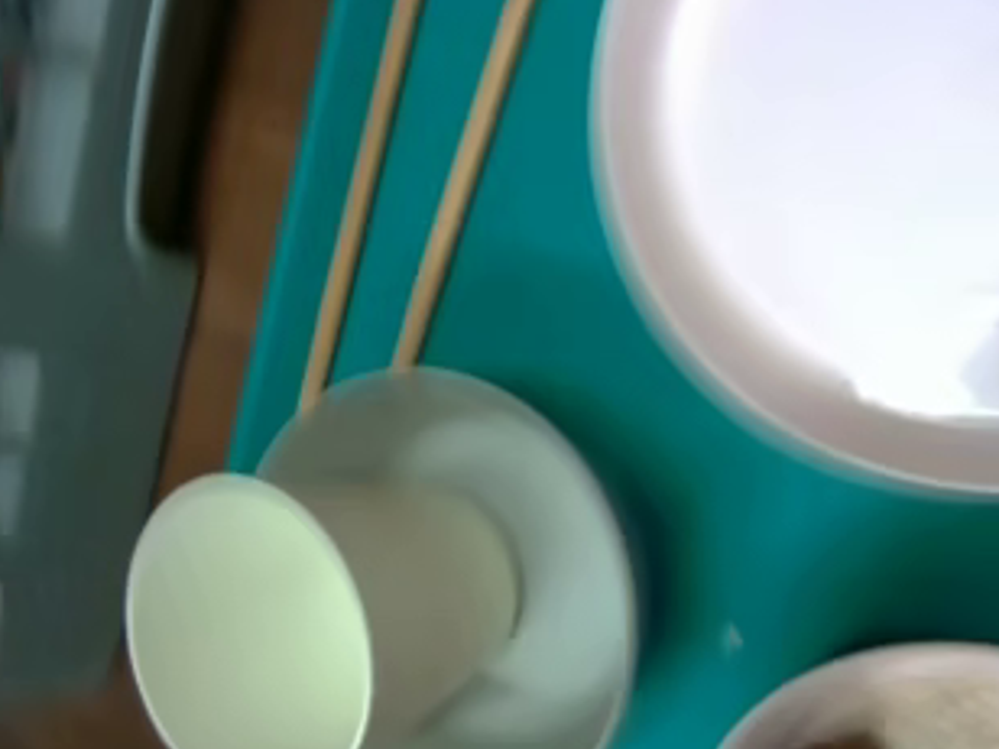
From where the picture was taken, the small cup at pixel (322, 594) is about 234 millimetres away.
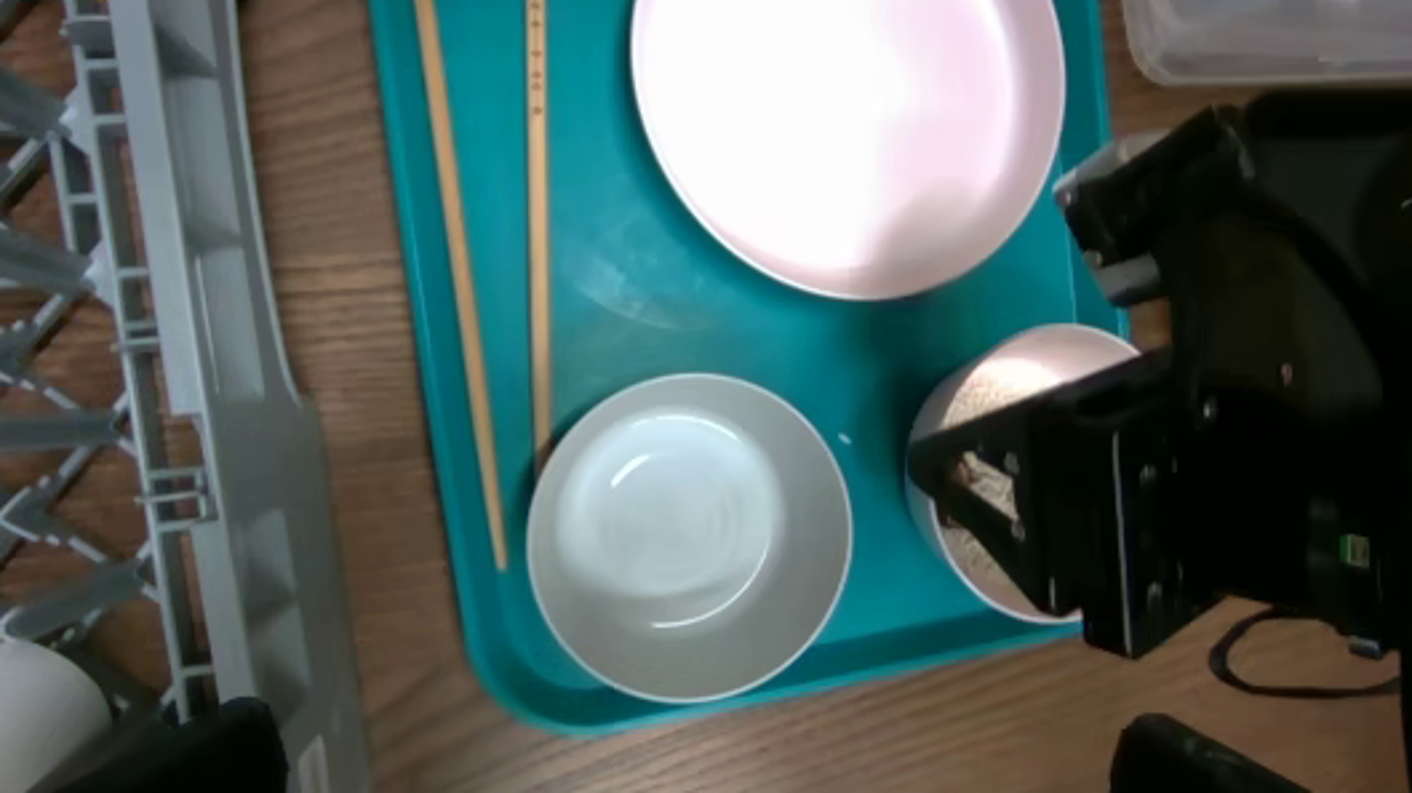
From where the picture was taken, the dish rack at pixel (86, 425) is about 282 millimetres away.
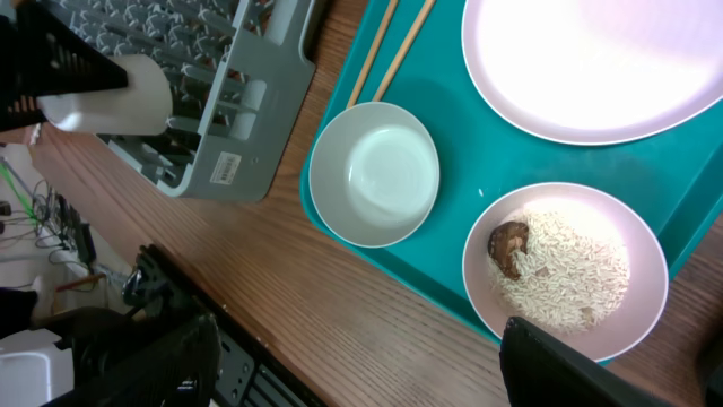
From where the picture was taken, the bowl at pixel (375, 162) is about 346 millimetres away.
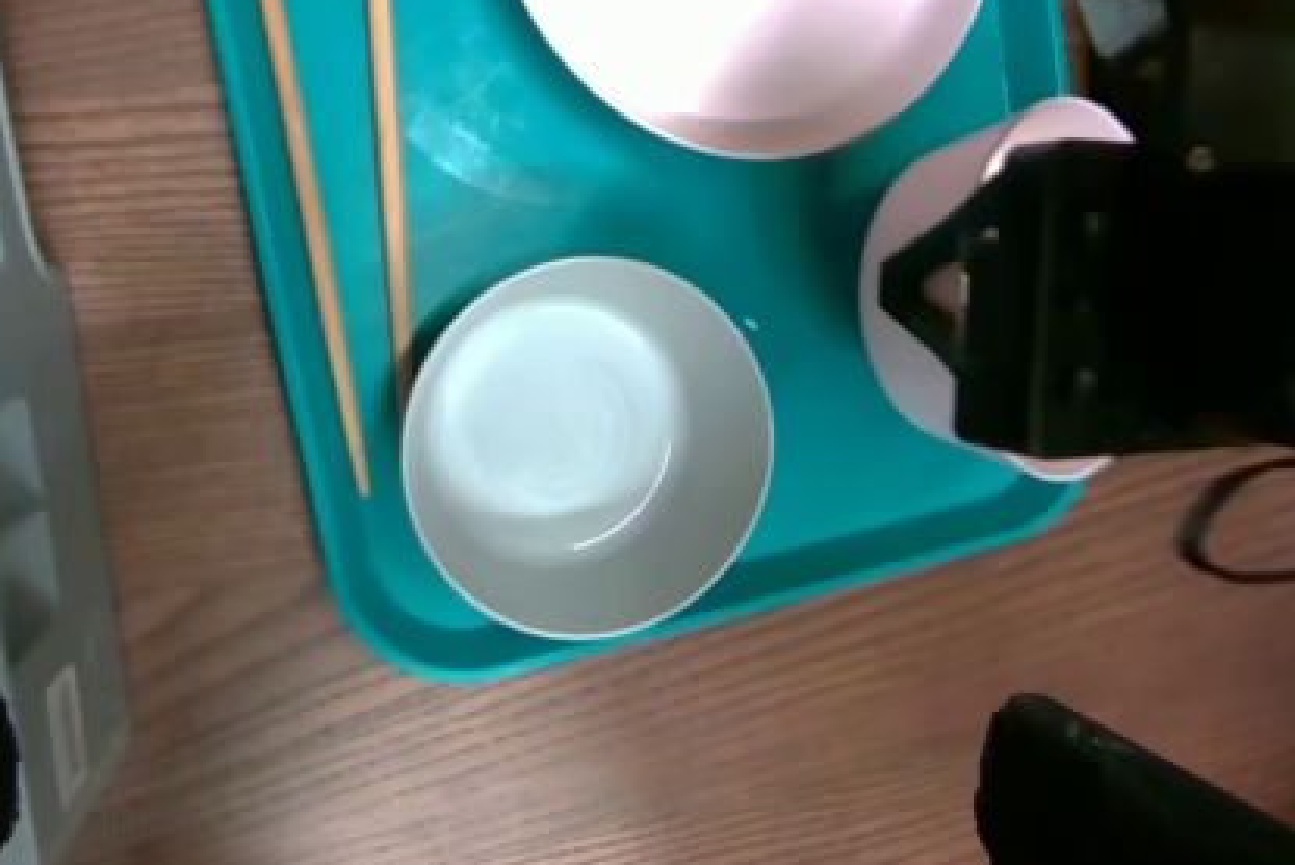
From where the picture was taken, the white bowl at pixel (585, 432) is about 360 millimetres away.
